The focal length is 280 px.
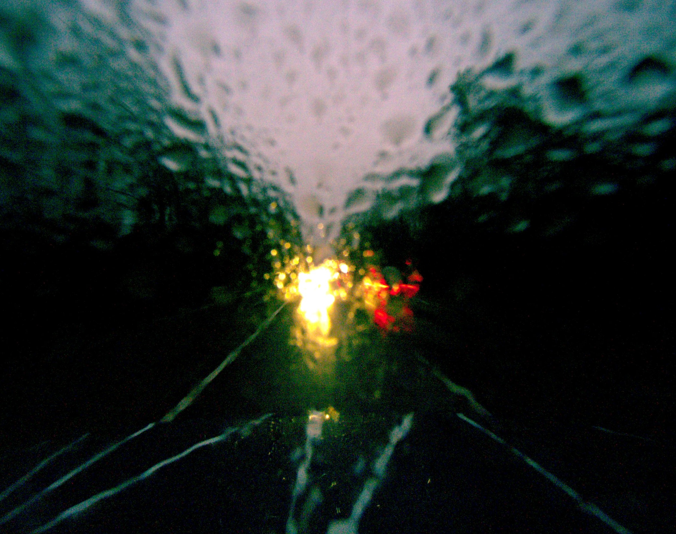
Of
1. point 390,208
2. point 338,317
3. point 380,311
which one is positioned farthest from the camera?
point 390,208

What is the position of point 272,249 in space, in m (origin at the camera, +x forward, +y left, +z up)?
(52.64, 12.66, 3.33)

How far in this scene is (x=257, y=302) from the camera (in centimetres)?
1541

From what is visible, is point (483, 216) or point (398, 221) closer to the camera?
point (483, 216)

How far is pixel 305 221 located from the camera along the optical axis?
77.4 m

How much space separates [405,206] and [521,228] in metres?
47.0

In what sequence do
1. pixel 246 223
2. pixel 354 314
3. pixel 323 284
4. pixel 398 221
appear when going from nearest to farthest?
pixel 354 314, pixel 323 284, pixel 246 223, pixel 398 221

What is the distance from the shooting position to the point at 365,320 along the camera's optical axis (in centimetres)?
918

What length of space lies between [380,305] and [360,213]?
6717 centimetres

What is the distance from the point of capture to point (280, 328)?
8.06 meters

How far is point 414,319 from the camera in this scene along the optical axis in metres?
9.54

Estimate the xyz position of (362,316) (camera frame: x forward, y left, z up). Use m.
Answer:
(10.16, -0.88, -1.81)

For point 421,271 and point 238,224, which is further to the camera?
point 238,224

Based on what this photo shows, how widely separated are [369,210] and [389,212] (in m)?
5.57

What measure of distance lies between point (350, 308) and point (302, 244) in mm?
63399

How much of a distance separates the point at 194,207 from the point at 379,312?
1796 centimetres

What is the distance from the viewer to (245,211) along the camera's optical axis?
3885 centimetres

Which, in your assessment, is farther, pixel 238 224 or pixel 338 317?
pixel 238 224

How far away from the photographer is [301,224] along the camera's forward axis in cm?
6532

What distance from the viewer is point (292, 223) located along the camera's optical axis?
184ft

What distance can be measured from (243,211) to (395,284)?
26.4 m

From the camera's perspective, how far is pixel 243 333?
302 inches

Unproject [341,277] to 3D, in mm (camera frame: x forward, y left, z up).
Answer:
(43238, -402, -1559)
